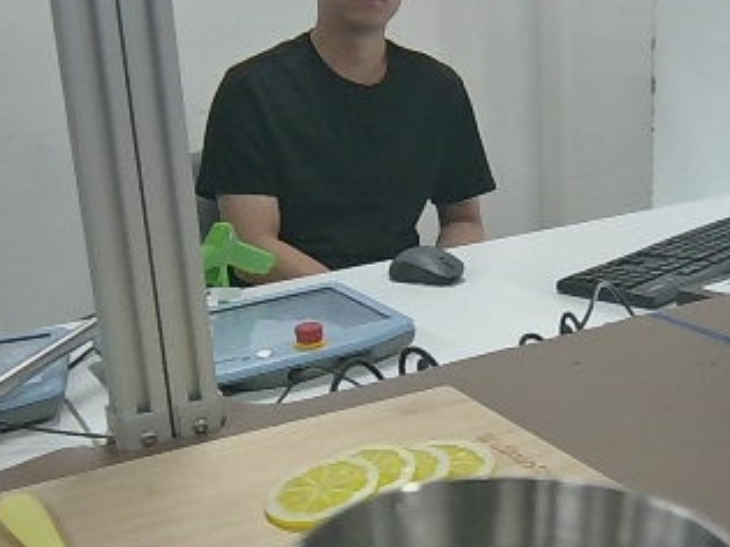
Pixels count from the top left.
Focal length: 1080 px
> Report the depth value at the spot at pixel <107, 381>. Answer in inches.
25.3 inches
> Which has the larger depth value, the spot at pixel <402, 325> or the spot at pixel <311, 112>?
the spot at pixel <311, 112>
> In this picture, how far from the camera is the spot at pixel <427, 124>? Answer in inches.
75.1 inches
